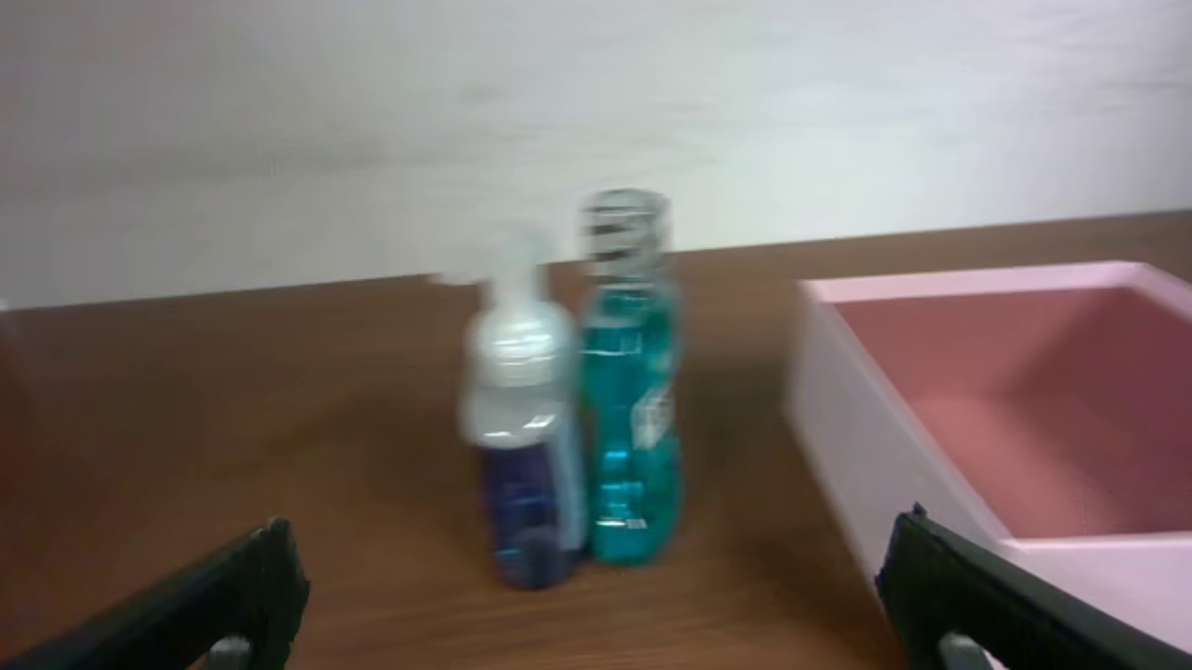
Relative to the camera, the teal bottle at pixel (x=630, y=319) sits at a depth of 0.247 m.
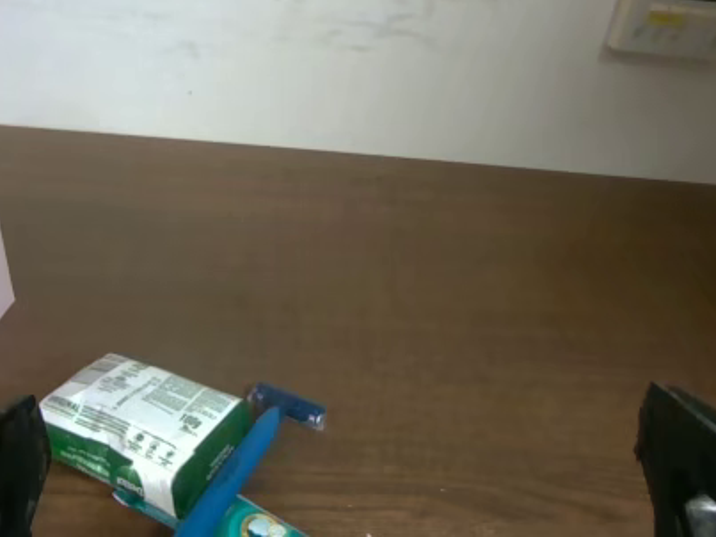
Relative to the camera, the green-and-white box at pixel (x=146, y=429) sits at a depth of 0.247 m.
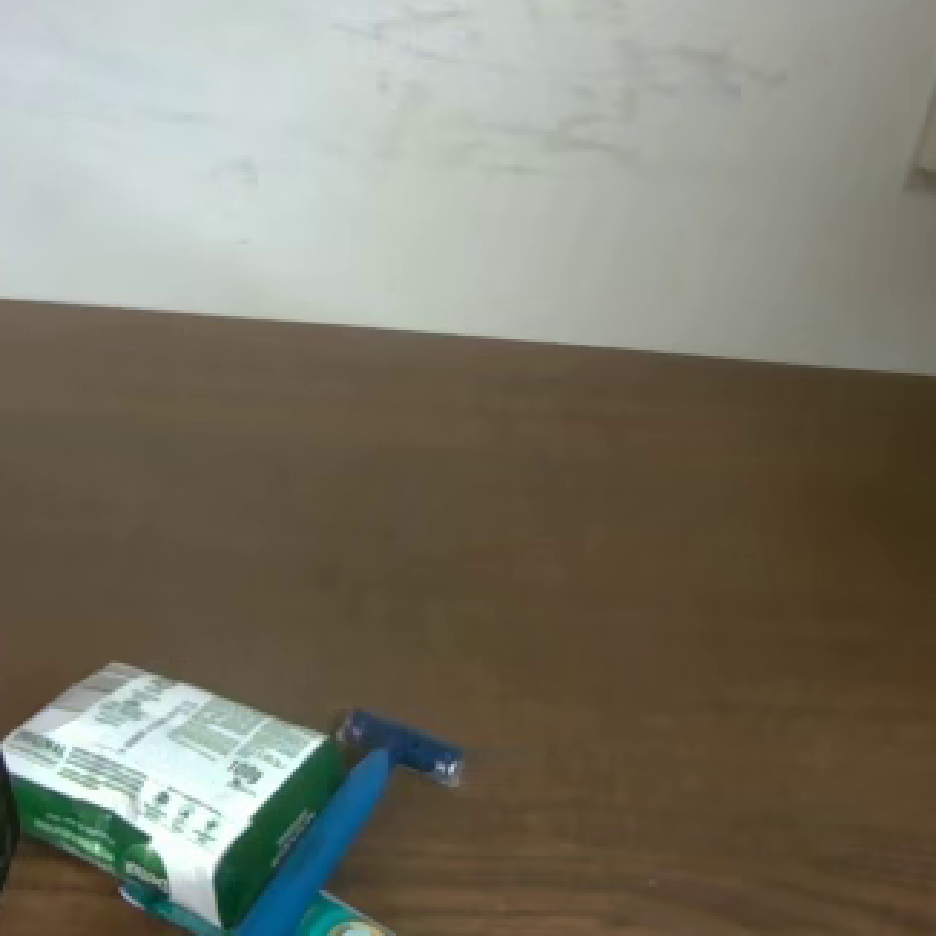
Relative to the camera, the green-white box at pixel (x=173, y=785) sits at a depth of 0.247 m.
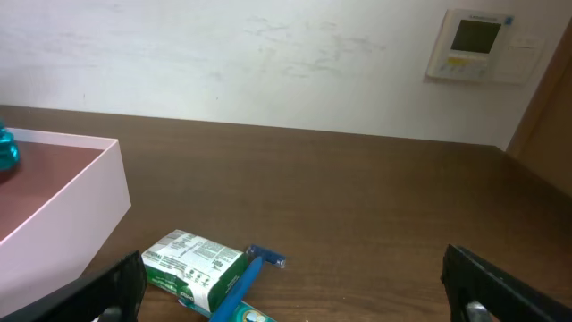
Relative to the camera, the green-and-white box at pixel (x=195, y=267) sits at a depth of 0.248 m.
